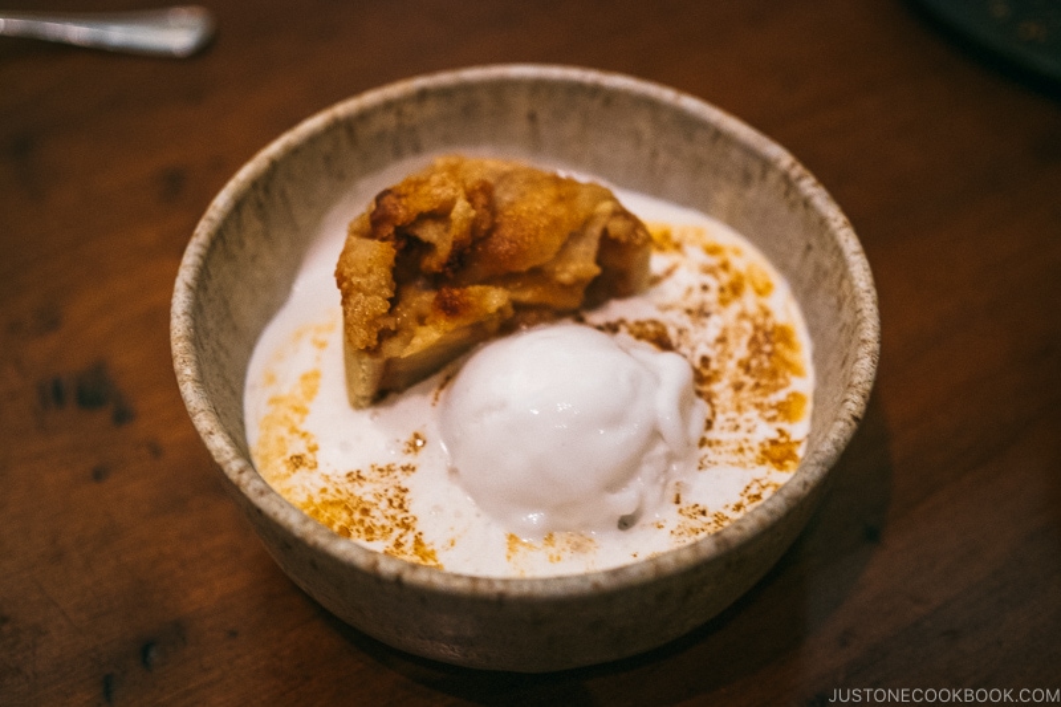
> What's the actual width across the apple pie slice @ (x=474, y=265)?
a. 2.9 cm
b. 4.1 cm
b
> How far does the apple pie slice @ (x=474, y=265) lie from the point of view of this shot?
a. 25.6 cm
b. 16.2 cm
a
